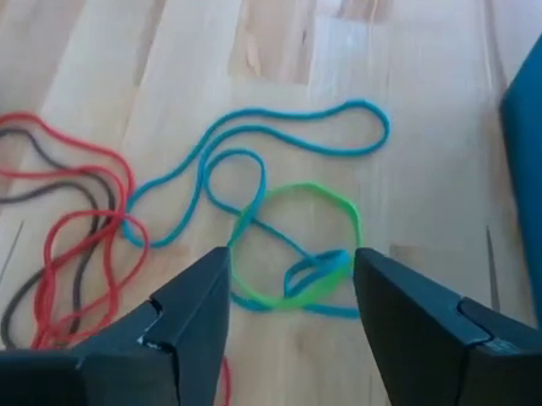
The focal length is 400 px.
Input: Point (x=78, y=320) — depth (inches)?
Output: 6.4 in
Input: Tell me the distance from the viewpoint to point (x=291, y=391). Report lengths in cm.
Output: 15.6 cm
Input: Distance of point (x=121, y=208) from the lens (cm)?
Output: 17.7 cm
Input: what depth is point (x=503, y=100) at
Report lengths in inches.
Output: 8.1 in
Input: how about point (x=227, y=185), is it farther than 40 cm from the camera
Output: no
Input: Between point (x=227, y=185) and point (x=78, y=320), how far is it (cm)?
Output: 8.5 cm
